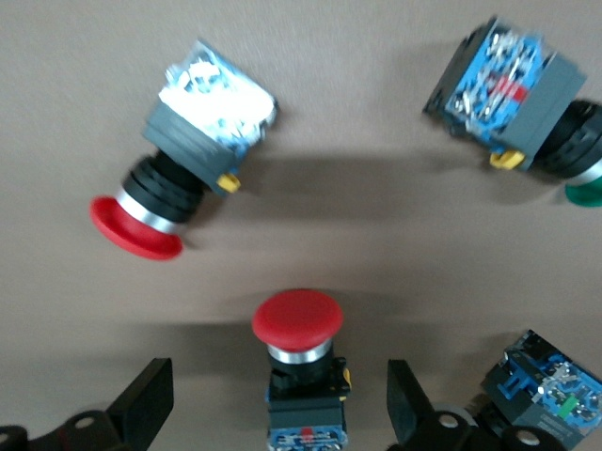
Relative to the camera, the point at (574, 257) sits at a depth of 174 millimeters.
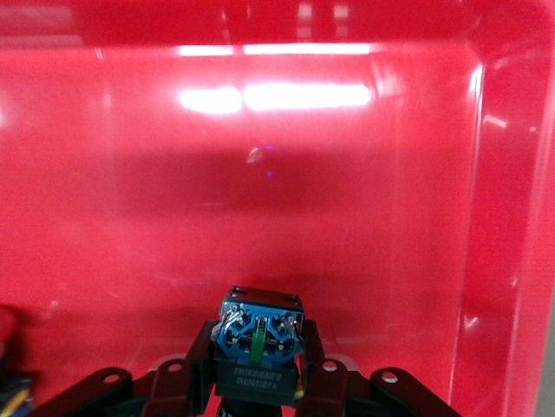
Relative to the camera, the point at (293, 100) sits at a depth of 149 millimeters.
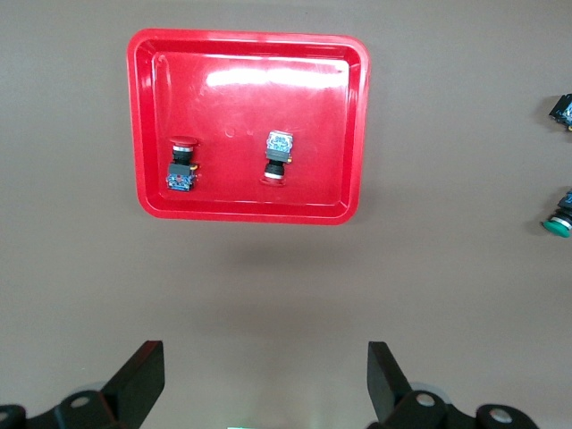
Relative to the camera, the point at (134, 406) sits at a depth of 122 millimeters.
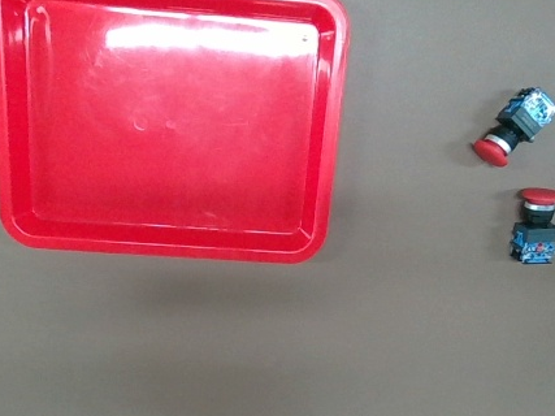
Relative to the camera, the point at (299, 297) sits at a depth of 566 millimeters.
